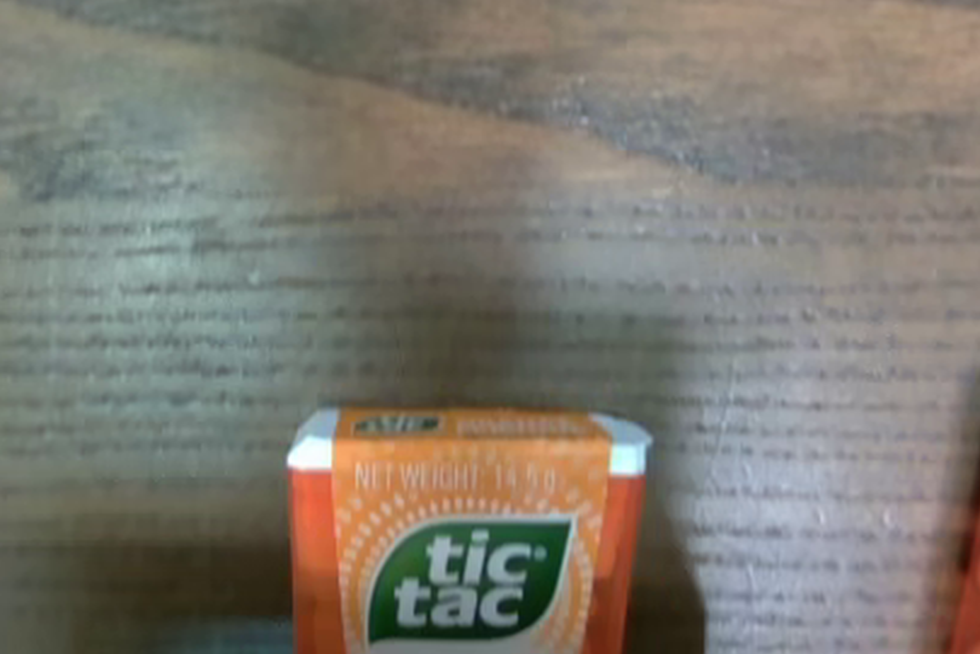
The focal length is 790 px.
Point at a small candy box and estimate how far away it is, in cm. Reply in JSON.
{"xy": [468, 507], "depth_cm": 8.4}
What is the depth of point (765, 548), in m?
0.099
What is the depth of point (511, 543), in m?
0.085
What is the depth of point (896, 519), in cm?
9.8
